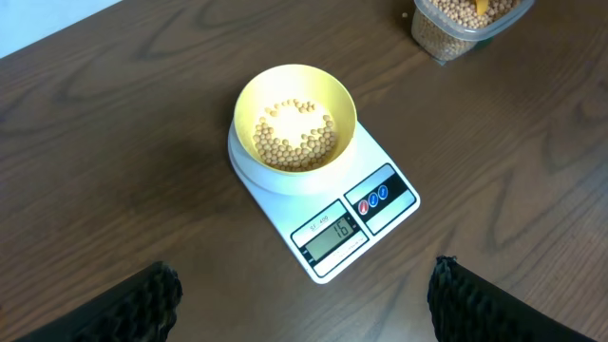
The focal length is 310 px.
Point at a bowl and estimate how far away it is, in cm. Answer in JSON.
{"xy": [292, 81], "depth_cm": 33.2}
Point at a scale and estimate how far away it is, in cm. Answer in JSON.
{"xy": [332, 222], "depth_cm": 33.2}
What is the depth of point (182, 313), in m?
0.309
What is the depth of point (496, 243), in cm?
35.2
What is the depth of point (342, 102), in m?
0.320
